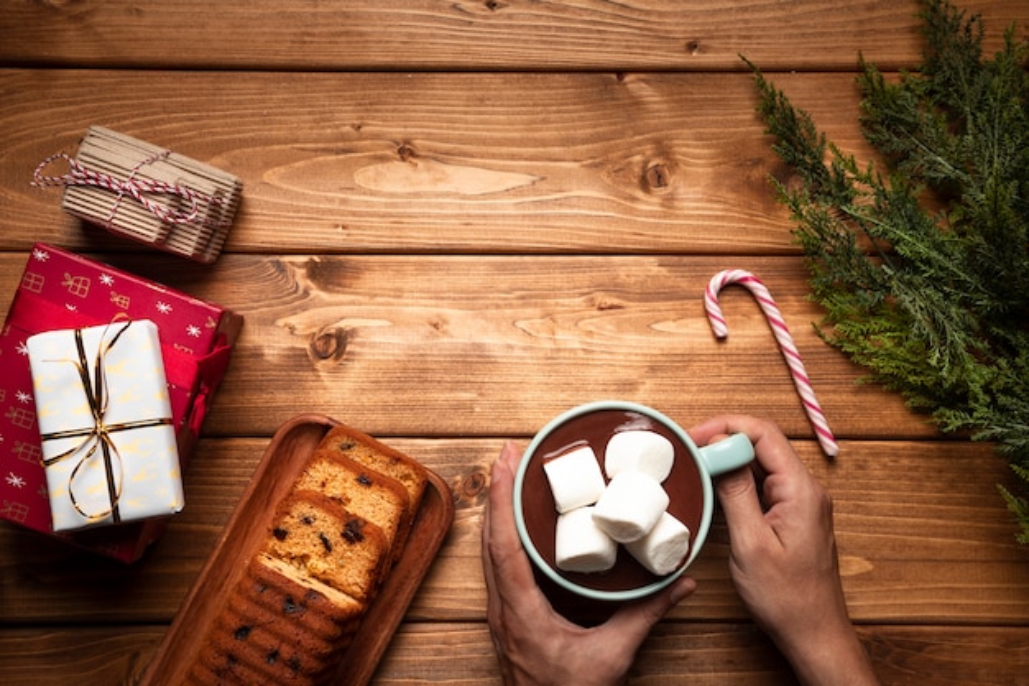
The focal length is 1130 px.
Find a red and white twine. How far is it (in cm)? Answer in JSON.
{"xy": [127, 188], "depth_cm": 65.0}
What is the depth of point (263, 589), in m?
0.62
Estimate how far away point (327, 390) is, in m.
0.69
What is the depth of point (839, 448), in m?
0.69
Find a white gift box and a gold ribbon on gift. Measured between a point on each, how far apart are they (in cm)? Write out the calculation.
White gift box: pixel (106, 425), depth ≈ 61.5 cm
Gold ribbon on gift: pixel (97, 428), depth ≈ 61.4 cm
Offset in the image plane ≈ 0.5 cm
Depth offset = 61.5 - 61.4 = 0.1 cm
Distance = √(offset in the image plane² + depth offset²) = √(0.5² + 0.1²) = 0.5 cm
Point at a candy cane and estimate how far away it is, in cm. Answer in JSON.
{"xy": [779, 338], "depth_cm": 69.0}
